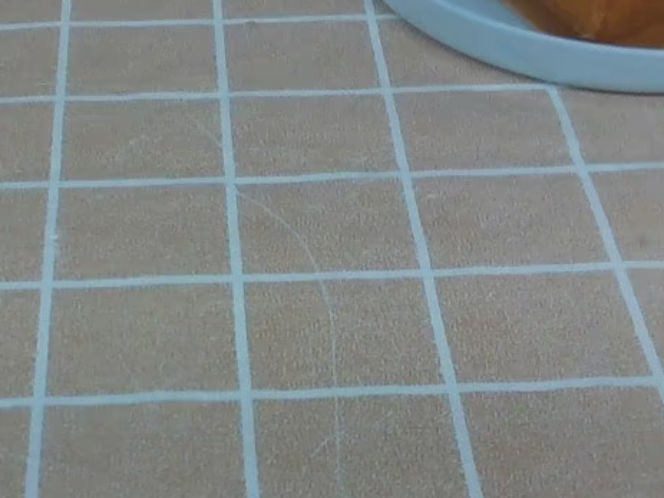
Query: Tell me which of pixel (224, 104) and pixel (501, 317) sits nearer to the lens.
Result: pixel (501, 317)
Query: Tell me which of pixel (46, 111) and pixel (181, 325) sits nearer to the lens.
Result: pixel (181, 325)
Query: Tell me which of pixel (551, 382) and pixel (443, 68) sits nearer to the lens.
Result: pixel (551, 382)
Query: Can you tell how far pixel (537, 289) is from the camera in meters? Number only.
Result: 0.329
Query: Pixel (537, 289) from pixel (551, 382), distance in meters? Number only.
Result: 0.031
